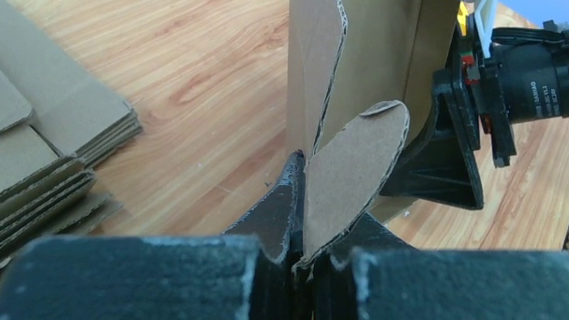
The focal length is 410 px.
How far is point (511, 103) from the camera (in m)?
0.26
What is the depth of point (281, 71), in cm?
43.2
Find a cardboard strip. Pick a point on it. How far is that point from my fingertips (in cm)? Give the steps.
Where the fingertips would meet: at (309, 162), depth ≈ 14.9 cm
Cardboard strip: at (349, 169), depth ≈ 8.5 cm
Ahead = object depth - fingertip depth = 8.5 - 14.9 = -6.4 cm
Right of the fingertips ≈ 0.9 cm
Down from the fingertips ≈ -0.6 cm
Distance = sqrt(ahead^2 + right^2 + down^2) = sqrt((-6.4)^2 + 0.9^2 + (-0.6)^2) = 6.5 cm
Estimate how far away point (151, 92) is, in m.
0.37
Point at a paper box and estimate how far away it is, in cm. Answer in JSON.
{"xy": [371, 25], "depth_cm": 26.6}
